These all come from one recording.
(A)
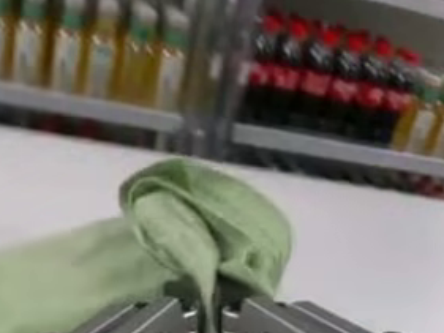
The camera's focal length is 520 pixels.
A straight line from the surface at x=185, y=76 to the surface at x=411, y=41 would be 81.0 centimeters long.
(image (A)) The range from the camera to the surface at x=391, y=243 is 55.9 centimeters.
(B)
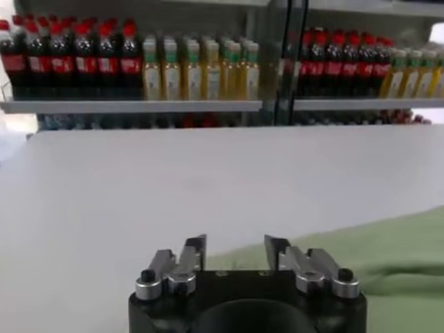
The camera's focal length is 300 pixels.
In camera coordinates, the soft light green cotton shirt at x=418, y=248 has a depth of 32.5 centimeters.
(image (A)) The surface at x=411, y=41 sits 158.2 centimeters from the camera.
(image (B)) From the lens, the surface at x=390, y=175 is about 50.6 centimeters away.
